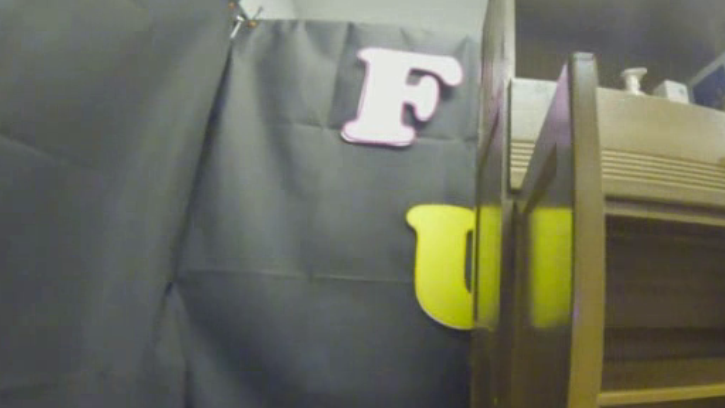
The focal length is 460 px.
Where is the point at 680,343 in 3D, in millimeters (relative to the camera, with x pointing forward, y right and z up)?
(689, 621, -295)

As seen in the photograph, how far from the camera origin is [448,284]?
0.952 meters

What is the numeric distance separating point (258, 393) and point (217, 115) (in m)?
0.740

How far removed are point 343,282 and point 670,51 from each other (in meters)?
0.934

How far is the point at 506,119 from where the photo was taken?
0.487m

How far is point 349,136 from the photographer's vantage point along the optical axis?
3.596 feet

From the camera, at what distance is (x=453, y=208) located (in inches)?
39.56

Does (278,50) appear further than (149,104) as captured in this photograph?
Yes

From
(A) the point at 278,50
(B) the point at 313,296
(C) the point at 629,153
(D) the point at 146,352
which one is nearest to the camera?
(C) the point at 629,153

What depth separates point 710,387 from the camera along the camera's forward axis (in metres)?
0.376

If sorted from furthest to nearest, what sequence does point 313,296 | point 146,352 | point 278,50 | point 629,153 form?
point 278,50, point 313,296, point 146,352, point 629,153

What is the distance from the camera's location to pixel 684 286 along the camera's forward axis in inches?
28.30

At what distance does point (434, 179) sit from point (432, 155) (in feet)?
0.235

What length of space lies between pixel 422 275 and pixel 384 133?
1.332 ft

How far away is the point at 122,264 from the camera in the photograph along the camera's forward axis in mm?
749

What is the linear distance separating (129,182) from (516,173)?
2.295ft

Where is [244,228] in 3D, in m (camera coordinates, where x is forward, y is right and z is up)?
(0.989, -0.265, -0.052)

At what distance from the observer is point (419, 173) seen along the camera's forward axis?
3.489 ft

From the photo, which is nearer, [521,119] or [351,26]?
[521,119]

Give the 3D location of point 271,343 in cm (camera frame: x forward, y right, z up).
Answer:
(91.1, -20.6, -32.1)

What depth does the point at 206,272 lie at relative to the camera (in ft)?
3.105

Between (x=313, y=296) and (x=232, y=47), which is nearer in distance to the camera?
(x=313, y=296)

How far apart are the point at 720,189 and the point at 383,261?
701 mm
